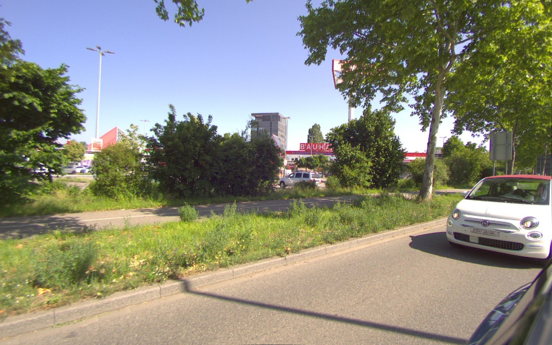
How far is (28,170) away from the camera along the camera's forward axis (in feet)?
35.3

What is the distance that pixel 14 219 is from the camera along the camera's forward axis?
26.3 feet

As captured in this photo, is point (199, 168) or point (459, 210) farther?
point (199, 168)

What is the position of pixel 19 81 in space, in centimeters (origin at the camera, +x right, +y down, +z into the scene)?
(-722, -241, 813)

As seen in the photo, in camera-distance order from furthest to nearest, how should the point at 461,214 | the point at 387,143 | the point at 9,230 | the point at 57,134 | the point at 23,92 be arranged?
the point at 387,143 → the point at 57,134 → the point at 23,92 → the point at 9,230 → the point at 461,214

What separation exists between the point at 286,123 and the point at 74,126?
4912 centimetres

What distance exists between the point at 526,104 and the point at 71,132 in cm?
2913

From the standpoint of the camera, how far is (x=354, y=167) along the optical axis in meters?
21.3

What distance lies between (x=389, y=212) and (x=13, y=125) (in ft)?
43.1

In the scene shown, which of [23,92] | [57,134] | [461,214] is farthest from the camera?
[57,134]

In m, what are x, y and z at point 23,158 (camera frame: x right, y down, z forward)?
(-8.38, -0.35, 9.62)

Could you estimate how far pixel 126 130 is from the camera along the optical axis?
2914cm

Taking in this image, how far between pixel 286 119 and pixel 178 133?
153 feet

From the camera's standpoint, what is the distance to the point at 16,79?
7.16 meters

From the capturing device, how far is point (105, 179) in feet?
36.4

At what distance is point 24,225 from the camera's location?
717 centimetres

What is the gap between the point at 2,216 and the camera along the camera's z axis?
8242mm

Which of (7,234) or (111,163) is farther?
(111,163)

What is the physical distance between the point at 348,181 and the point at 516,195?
1461cm

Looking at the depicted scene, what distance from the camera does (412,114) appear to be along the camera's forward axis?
16.0 meters

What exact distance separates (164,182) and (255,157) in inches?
188

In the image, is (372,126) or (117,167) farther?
(372,126)

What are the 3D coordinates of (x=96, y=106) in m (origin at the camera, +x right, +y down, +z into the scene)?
(-16.81, -5.78, 27.26)
